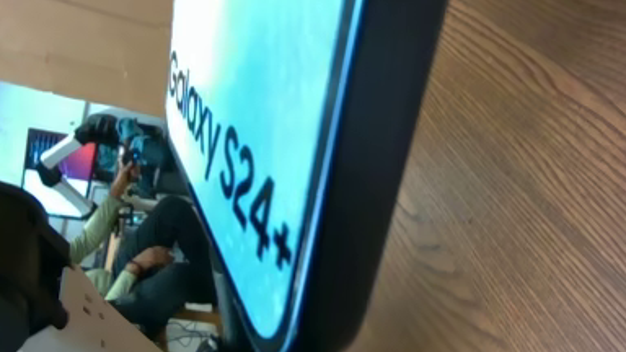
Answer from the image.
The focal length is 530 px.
> Along the viewing direction, how far away is the phone at [281, 95] (cm)?
4.9 cm
> From this vantage point, how far off is pixel [22, 18] (cm)?
71.1 cm
> Looking at this photo, what's the depth of pixel [61, 23] (cm)?
73.3 cm
> Give the depth of pixel [403, 287] relative to the camera. Use cm.
47.4 cm
> is the camera less than 45 cm away from pixel [592, 242]
yes
> Estimate depth: pixel [181, 18]. Use cm.
9.1 cm
> Seen from the camera, which is farther off, pixel [51, 263] or pixel [220, 57]?
pixel [51, 263]
> How far is the phone at [281, 95] from pixel [220, 57] (cm)?
2.2 cm
